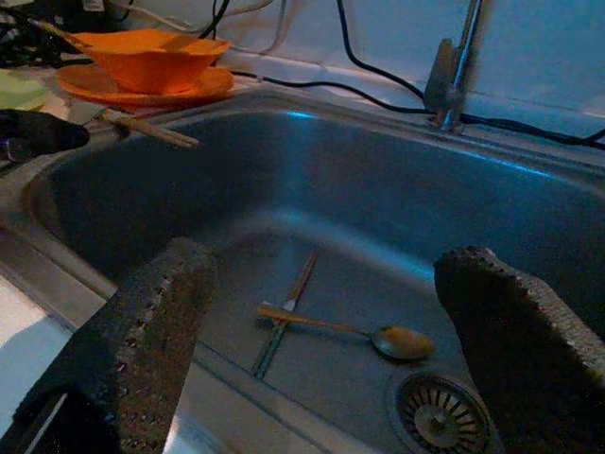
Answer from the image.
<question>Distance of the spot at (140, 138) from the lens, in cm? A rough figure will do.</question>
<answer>38 centimeters.</answer>
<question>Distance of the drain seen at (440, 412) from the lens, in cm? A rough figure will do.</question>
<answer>36 centimeters.</answer>
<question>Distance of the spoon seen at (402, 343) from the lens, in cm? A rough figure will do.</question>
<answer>39 centimeters.</answer>
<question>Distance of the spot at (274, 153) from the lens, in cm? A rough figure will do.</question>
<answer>50 centimeters.</answer>
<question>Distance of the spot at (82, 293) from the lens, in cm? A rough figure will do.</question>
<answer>18 centimeters.</answer>
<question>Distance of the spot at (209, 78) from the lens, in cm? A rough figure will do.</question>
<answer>51 centimeters.</answer>
